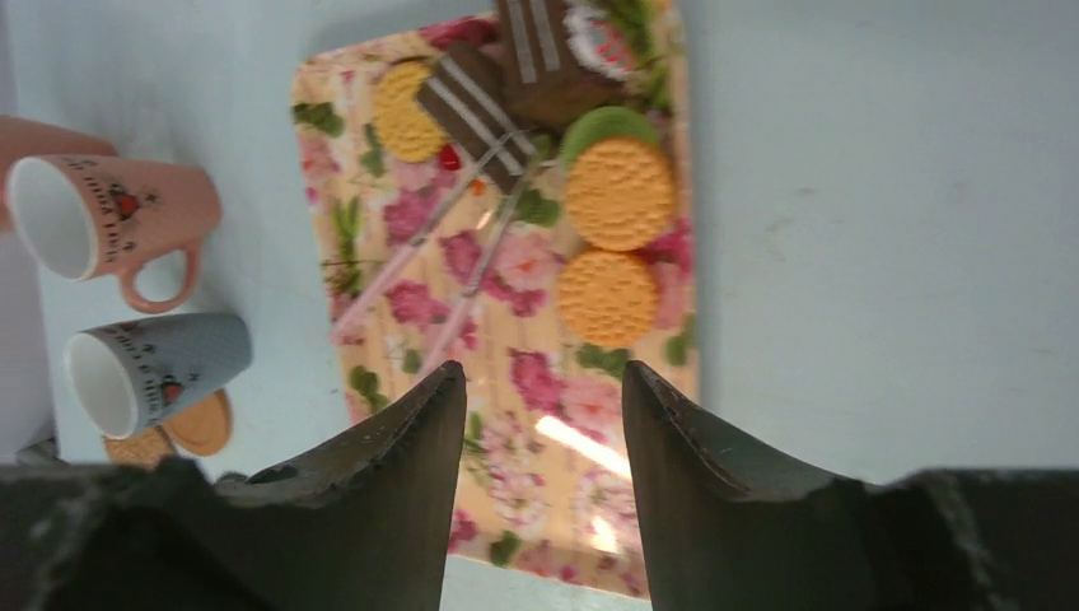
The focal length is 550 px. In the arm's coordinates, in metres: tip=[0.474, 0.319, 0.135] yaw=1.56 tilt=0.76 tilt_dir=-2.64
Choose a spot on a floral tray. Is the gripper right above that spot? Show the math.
Floral tray: pixel (545, 514)
Where the gripper would land: (647, 292)
Error right in the picture ≈ -0.060 m
Error up in the picture ≈ -0.140 m
Picture right, in the arm's axes = (cos(yaw), sin(yaw)) = (cos(1.56), sin(1.56)) = (0.011, 1.000)
Picture up, in the arm's axes = (-sin(yaw), cos(yaw)) = (-1.000, 0.011)
Move = error right × picture right + error up × picture up = -0.060 × (0.011, 1.000) + (-0.140) × (-1.000, 0.011) = (0.139, -0.062) m
New position = tip + move = (0.474, 0.319) + (0.139, -0.062) = (0.613, 0.257) m
Distance to move = √(0.139² + (-0.062)²) = 0.152 m
Lined up (within 0.02 m)? 0.152 ≥ 0.02, so no
